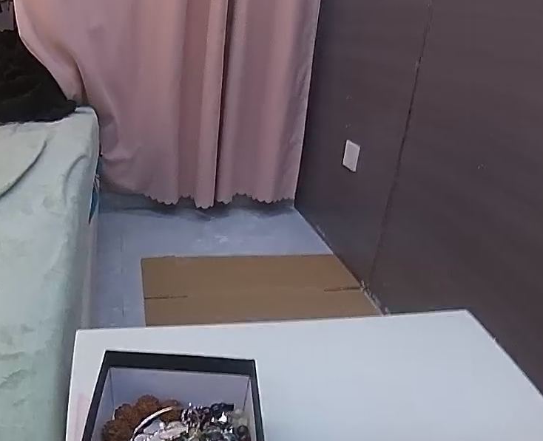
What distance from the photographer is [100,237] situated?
63.14 inches

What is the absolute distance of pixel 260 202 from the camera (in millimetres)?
2081

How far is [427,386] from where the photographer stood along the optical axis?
1.277ft

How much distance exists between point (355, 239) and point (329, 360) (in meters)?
1.15

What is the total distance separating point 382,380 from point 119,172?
1569 mm

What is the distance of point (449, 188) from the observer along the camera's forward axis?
107.3cm

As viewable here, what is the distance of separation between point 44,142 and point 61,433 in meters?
0.94

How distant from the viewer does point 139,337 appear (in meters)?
0.40

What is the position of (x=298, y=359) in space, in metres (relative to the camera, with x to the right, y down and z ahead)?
(0.026, 0.127, 0.404)

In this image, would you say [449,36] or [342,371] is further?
[449,36]

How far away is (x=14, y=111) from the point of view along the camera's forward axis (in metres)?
1.29

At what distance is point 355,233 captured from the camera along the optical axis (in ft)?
4.99

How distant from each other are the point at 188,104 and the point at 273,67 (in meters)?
0.35

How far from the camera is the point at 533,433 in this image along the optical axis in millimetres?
340

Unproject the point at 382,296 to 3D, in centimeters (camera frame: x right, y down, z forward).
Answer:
(34.1, 22.3, 135.9)

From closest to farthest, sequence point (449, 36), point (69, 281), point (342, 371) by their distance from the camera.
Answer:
point (342, 371) → point (69, 281) → point (449, 36)

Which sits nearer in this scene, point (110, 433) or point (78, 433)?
point (110, 433)

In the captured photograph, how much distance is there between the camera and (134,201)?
72.74 inches

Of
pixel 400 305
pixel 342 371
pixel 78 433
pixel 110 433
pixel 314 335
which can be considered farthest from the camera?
pixel 400 305

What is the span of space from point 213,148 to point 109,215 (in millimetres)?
500

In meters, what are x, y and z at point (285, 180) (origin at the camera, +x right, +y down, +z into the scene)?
(0.058, -0.171, 1.922)

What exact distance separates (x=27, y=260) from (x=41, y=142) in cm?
64.9

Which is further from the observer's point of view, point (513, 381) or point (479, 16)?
point (479, 16)
